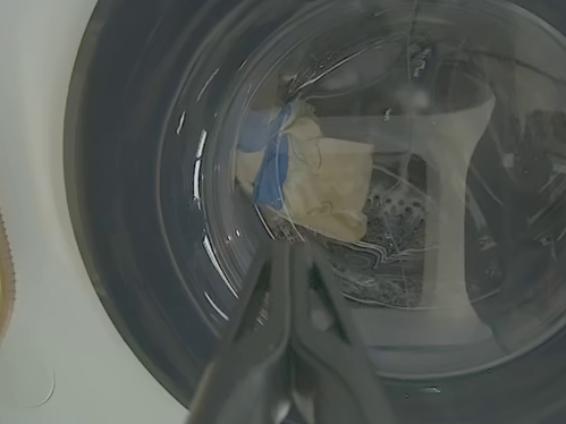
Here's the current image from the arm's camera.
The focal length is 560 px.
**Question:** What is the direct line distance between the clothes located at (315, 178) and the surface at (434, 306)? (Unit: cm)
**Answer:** 12.4 centimeters.

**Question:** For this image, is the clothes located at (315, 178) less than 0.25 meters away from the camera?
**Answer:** No.

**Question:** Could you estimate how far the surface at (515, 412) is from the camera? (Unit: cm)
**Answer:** 39.5 centimeters.

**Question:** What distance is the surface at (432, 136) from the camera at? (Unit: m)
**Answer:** 0.337 meters.

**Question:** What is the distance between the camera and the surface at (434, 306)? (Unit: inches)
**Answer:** 15.6 inches.

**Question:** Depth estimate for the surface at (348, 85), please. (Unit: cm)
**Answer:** 32.8 centimeters.

